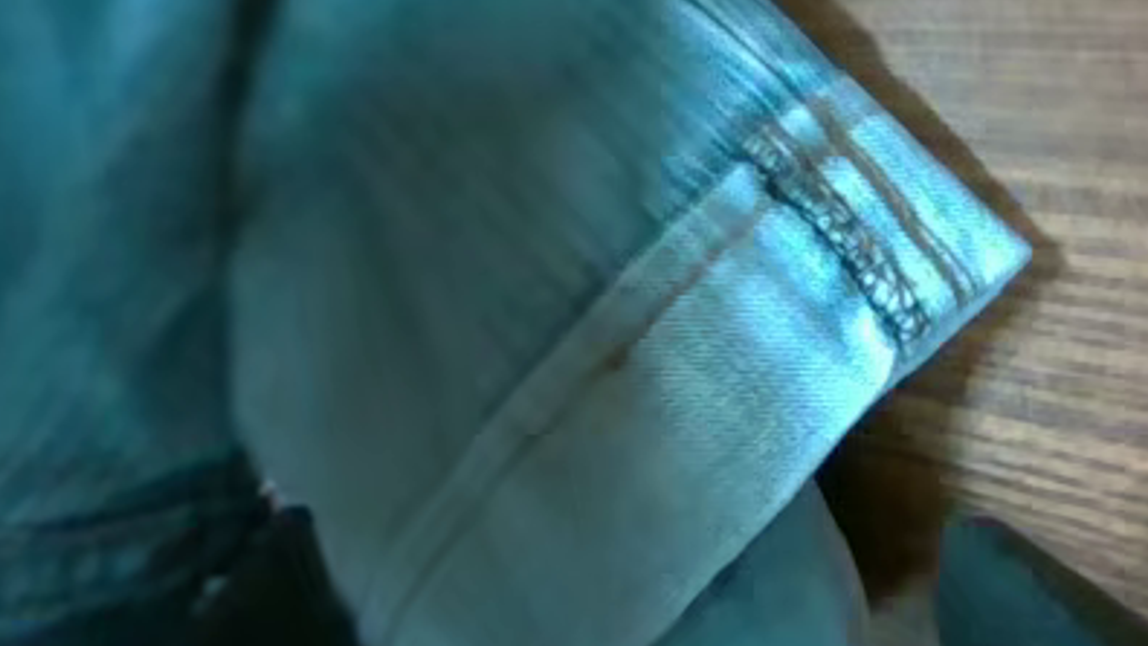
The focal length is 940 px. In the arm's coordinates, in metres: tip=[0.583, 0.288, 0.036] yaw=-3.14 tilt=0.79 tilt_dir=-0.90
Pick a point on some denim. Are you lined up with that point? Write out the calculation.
Denim: at (308, 166)
Where the gripper would land if it went straight down: (800, 510)
Offset right in the picture: about -0.091 m
Offset up in the picture: about 0.054 m
Picture right, in the arm's axes = (cos(yaw), sin(yaw)) = (cos(-3.14), sin(-3.14)) = (-1.000, -0.002)
Picture up, in the arm's axes = (-sin(yaw), cos(yaw)) = (0.002, -1.000)
Move = offset right * picture right + offset up * picture up = -0.091 * (-1.000, -0.002) + 0.054 * (0.002, -1.000) = (0.091, -0.054) m
Target = tip + move = (0.583, 0.288) + (0.091, -0.054) = (0.674, 0.234) m
Length of the move = sqrt(0.091^2 + (-0.054)^2) = 0.106 m
Lined up (within 0.02 m)? 0.106 >= 0.02, so no
